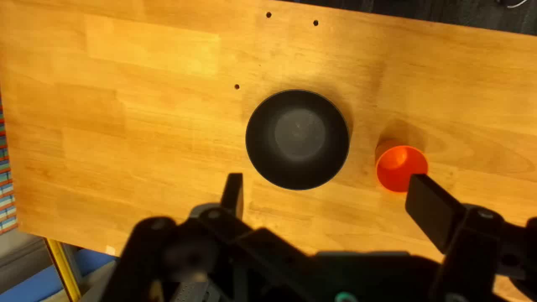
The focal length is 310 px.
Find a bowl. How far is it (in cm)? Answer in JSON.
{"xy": [296, 136], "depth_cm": 57.2}
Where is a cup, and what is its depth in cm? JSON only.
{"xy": [396, 164], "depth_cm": 55.0}
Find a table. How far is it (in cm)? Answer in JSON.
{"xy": [147, 126], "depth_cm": 63.0}
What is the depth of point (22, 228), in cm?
78.4
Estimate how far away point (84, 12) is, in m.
0.586
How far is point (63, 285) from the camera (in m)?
1.258
